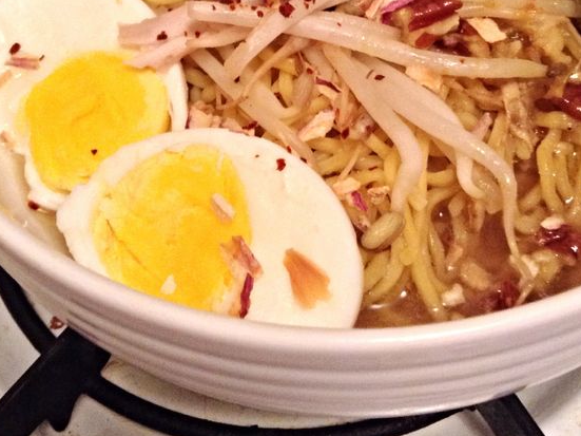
Input: In this picture, how far from the camera is the hard-boiled egg half at (218,228)?
1. 131 mm
2. 78 mm
3. 367 mm
4. 219 mm
Output: 4. 219 mm
Input: Okay, and how long is the hard-boiled egg half at (218,228)?
1. 79 mm
2. 114 mm
3. 54 mm
Output: 3. 54 mm
